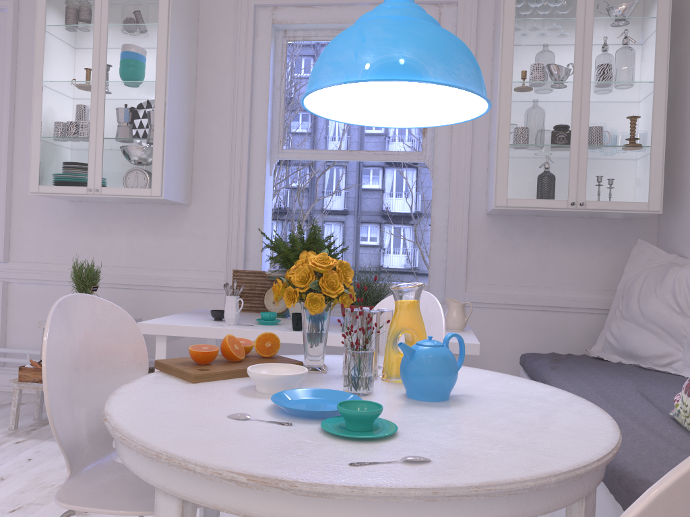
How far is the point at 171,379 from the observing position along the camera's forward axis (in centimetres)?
151

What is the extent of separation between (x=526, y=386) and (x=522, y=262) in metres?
1.93

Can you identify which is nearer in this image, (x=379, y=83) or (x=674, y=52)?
(x=379, y=83)

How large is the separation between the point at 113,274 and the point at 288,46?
182 cm

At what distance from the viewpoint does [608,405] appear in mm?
2042

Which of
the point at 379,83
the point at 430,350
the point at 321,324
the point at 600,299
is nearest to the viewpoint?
the point at 430,350

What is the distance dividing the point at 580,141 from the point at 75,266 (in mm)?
2782

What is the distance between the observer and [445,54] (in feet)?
5.15

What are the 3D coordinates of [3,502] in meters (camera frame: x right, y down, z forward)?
(-1.25, 0.90, 2.20)

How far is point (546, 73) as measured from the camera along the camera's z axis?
3.04 metres

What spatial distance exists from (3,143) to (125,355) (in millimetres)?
2998

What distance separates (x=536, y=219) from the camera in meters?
3.43

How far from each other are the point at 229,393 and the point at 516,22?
2.54 meters

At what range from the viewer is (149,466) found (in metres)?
1.03

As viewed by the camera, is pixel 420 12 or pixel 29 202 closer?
pixel 420 12

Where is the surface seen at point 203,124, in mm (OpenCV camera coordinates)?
(-876, -830, 3707)

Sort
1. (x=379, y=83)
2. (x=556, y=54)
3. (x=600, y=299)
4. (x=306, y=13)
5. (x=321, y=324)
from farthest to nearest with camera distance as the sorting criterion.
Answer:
1. (x=306, y=13)
2. (x=600, y=299)
3. (x=556, y=54)
4. (x=379, y=83)
5. (x=321, y=324)

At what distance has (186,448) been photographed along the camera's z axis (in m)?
0.99

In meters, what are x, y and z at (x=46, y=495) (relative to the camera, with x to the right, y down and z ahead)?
(-1.14, 0.90, 2.28)

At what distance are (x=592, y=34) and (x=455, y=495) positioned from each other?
2.81 m

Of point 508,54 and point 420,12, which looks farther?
point 508,54

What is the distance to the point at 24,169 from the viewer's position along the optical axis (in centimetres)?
388

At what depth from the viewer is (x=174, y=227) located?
12.3 ft
